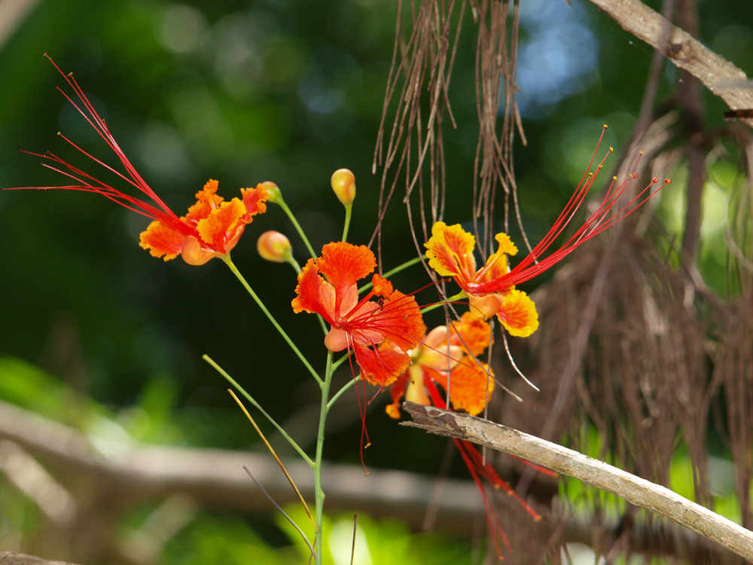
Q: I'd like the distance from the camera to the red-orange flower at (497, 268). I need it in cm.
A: about 34.9 cm
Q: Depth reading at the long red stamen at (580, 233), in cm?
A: about 35.7 cm
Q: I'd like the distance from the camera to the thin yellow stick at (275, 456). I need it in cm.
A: about 32.4 cm
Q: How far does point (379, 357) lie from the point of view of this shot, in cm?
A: about 31.9 cm
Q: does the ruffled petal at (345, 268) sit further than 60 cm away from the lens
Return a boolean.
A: false
